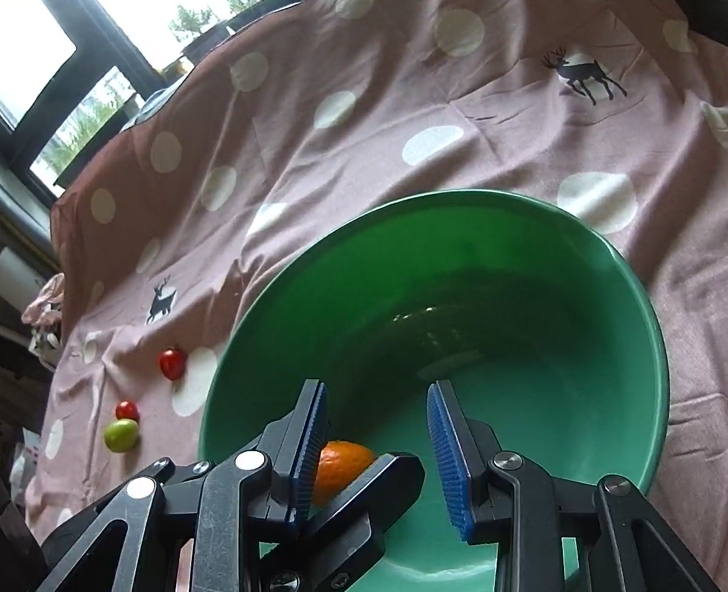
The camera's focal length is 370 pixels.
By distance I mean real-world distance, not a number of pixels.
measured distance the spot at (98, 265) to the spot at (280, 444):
74.5 cm
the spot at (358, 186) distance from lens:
36.6 cm
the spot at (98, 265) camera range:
61.7 cm
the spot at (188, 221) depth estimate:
50.5 cm
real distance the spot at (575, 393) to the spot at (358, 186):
28.4 cm
